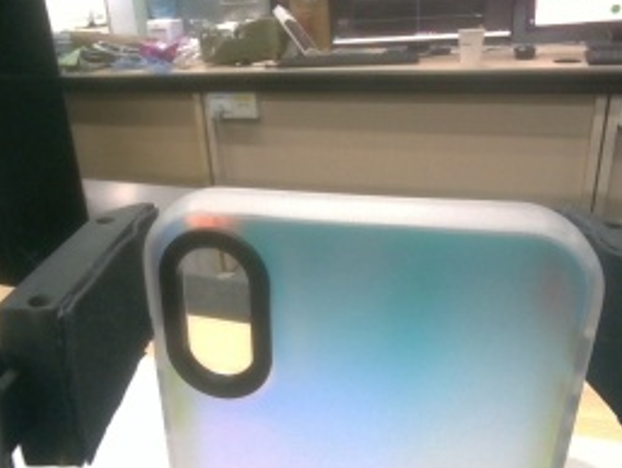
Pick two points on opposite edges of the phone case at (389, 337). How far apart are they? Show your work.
Real size ~ 6.3 cm
Opposite edges: (155, 337), (591, 337)
Size in pixels = 591 - 155 = 436 px
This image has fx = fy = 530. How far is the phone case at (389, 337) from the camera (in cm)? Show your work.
Depth = focal length * real size / size in pixels = 530 * 6.3 / 436 = 7.7 cm
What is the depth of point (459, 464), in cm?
8.0
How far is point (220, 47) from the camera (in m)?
1.728
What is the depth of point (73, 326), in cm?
6.9
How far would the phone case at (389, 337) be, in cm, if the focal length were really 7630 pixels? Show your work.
Depth = focal length * real size / size in pixels = 7630 * 6.3 / 436 = 110.2 cm
